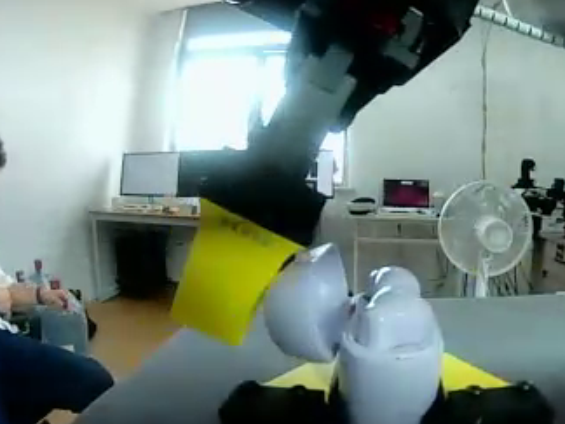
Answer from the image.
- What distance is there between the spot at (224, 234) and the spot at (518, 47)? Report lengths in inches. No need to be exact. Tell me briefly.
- Measured in 3D, the distance from the spot at (224, 234) to the spot at (518, 47) is 129 in.
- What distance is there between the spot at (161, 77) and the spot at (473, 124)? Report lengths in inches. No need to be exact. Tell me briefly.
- Measured in 3D, the distance from the spot at (161, 77) to the spot at (473, 124) is 108 in.
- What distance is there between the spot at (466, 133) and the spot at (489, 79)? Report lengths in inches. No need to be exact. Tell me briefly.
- Measured in 3D, the distance from the spot at (466, 133) to the spot at (489, 79) is 20 in.
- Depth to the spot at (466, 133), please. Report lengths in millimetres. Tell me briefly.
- The spot at (466, 133) lies at roughly 2562 mm from the camera.
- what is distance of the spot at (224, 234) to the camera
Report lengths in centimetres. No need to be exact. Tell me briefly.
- The distance from the camera to the spot at (224, 234) is 9 cm.
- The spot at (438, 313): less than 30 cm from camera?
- No
